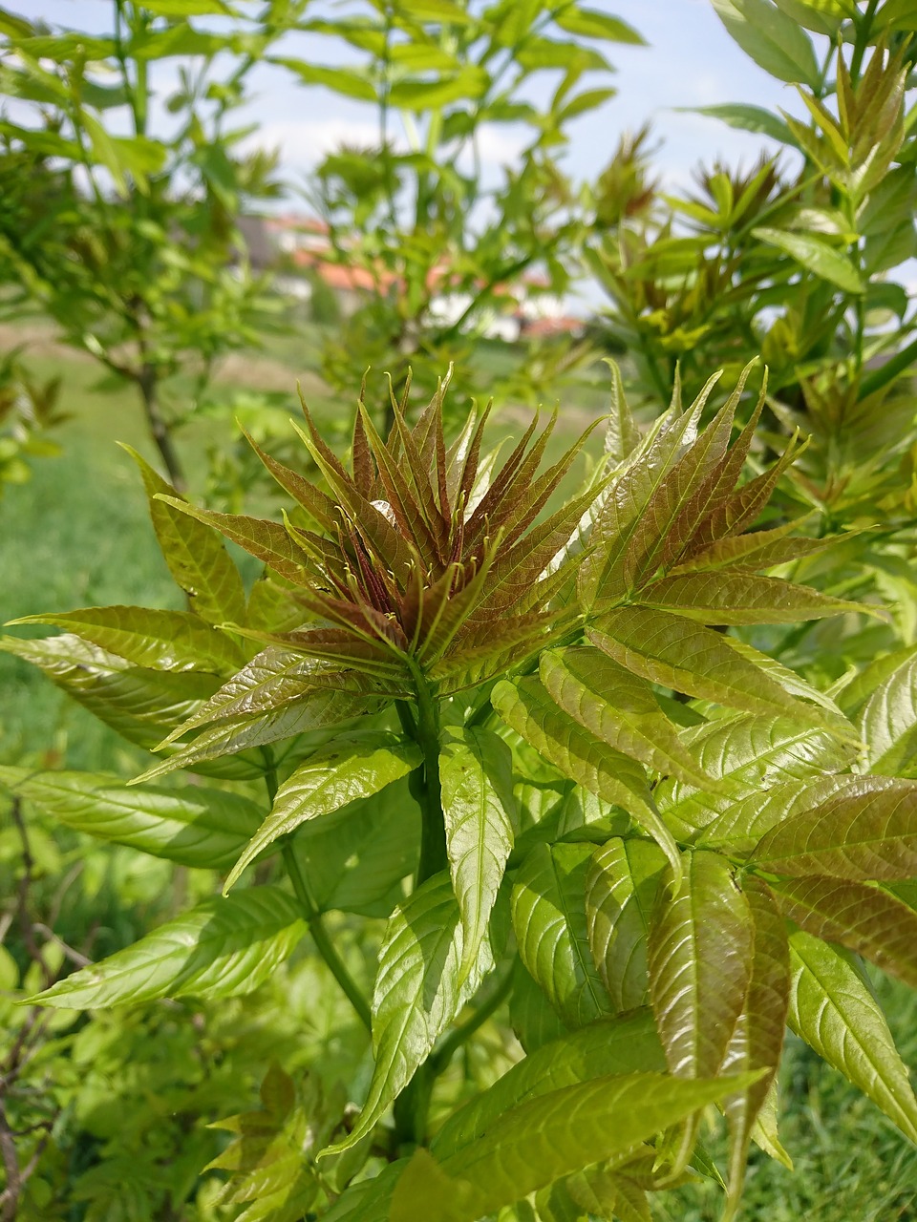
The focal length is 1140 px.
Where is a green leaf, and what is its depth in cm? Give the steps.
Pixel: (757, 1024)
Endpoints: (735, 1208), (767, 885)
Apparent size = √((767 − 735)² + (1208 − 885)²) = 325 px
Actual size ≈ 8.7 cm
Distance = focal length × actual size ÷ apparent size = 1140 × 8.7 ÷ 325 = 30.5 cm
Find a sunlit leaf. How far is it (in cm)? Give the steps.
Pixel: (193, 954)
Endpoints: (39, 1002), (301, 916)
Apparent size = √((301 − 39)² + (1002 − 916)²) = 276 px
Actual size ≈ 9.7 cm
Distance = focal length × actual size ÷ apparent size = 1140 × 9.7 ÷ 276 = 40.1 cm
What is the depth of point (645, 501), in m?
0.348
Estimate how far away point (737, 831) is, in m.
0.348
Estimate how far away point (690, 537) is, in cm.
34.2
